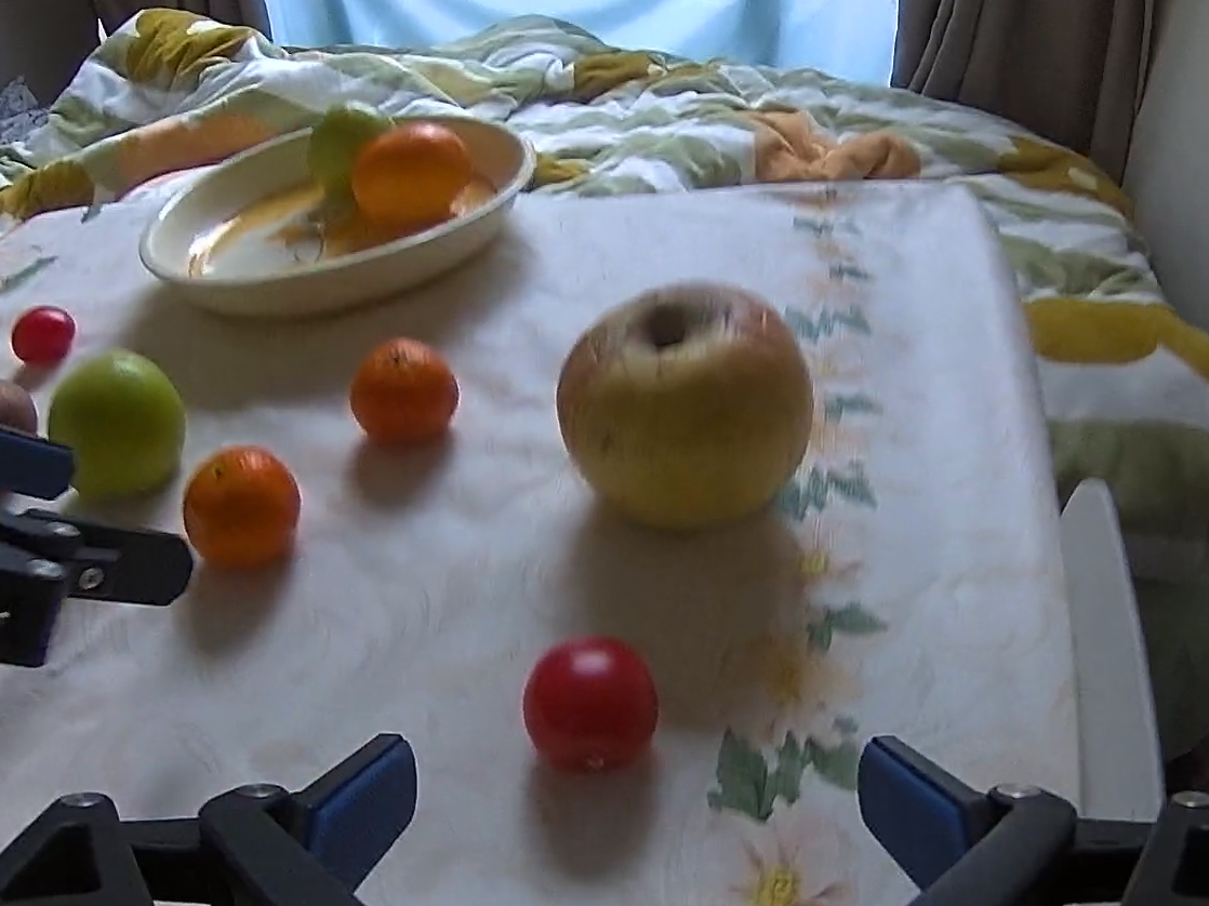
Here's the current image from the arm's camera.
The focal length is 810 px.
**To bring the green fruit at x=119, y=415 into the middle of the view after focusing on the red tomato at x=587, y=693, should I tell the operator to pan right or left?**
left

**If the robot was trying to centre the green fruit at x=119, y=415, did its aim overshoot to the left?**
no

